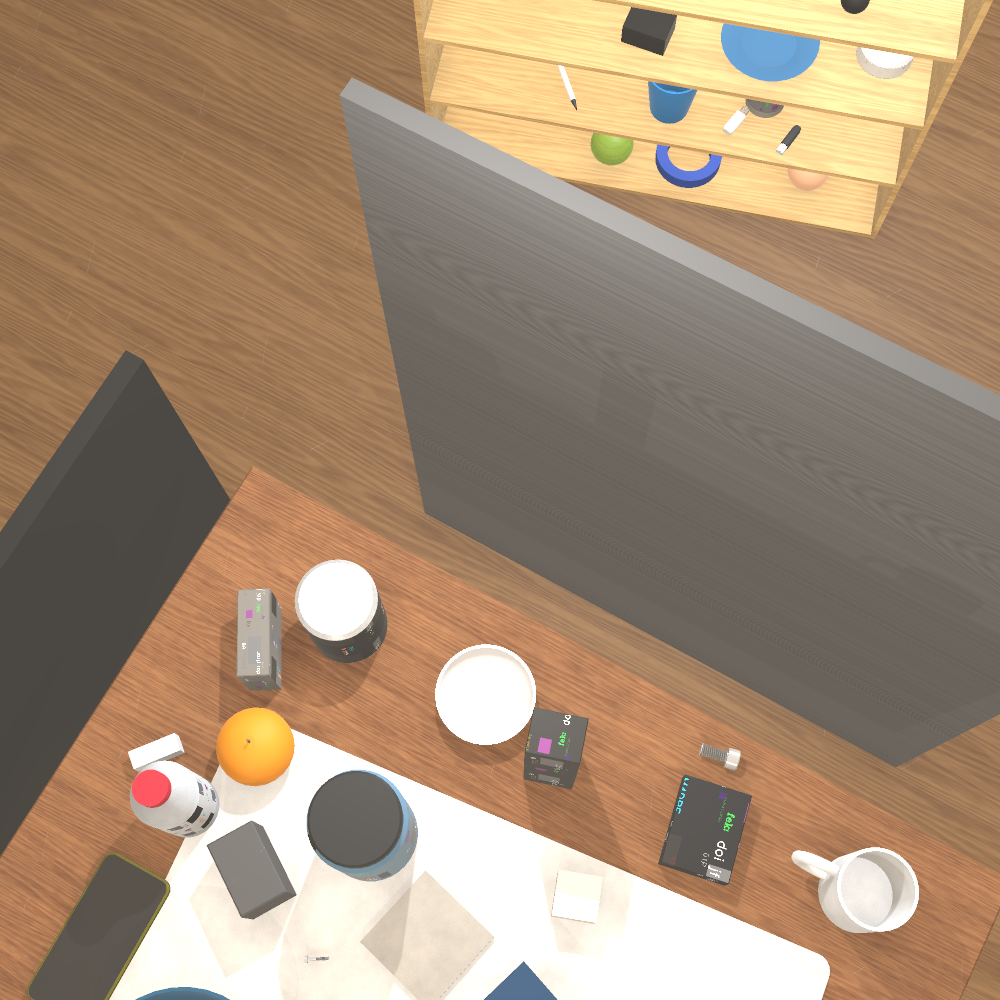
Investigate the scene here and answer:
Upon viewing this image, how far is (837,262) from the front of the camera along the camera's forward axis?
8.188 ft

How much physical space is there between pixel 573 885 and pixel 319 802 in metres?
0.247

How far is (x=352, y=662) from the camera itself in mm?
1382

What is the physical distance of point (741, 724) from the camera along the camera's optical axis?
2260 millimetres

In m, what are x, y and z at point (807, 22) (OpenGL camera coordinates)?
(0.428, 0.665, -2.035)

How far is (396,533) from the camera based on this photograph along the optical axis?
2.359 m

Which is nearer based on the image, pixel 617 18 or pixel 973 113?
pixel 617 18

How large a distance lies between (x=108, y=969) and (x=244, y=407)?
126.9 centimetres

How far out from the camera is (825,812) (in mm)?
1341

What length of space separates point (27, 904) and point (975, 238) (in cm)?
190.0

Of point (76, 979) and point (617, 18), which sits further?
point (617, 18)

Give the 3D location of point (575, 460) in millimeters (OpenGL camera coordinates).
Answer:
(90, 47, -1743)

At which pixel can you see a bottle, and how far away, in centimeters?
(174, 799), 122.4 centimeters

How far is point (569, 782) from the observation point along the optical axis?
4.276 feet

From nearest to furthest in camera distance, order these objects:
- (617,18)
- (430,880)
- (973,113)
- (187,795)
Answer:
(187,795), (430,880), (617,18), (973,113)

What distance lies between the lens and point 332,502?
7.794 ft

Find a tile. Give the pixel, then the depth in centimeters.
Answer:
[427,939], 130.2 centimeters

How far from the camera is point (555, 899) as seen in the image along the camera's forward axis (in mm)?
1280

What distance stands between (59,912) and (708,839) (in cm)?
59.0
